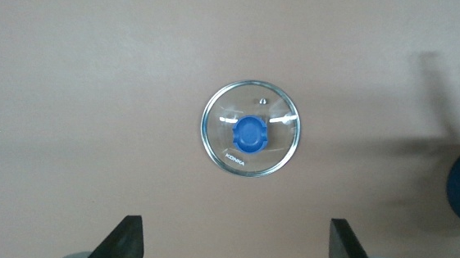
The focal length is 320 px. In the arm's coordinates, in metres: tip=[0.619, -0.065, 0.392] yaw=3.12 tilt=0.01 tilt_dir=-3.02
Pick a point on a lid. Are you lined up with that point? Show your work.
Lid: at (252, 129)
Where the gripper would land: (247, 137)
Gap right in the picture: about 0.008 m
Gap up in the picture: about 0.013 m
Picture right, in the arm's axes = (cos(yaw), sin(yaw)) = (cos(3.12), sin(3.12)) = (-1.000, 0.022)
Picture up, in the arm's axes = (-sin(yaw), cos(yaw)) = (-0.022, -1.000)
Move = gap right * picture right + gap up * picture up = 0.008 * (-1.000, 0.022) + 0.013 * (-0.022, -1.000) = (-0.008, -0.013) m
Target = tip + move = (0.619, -0.065) + (-0.008, -0.013) = (0.611, -0.078) m
Distance to move = sqrt((-0.008)^2 + (-0.013)^2) = 0.015 m
Lined up (within 0.02 m)? 0.015 < 0.02, so yes
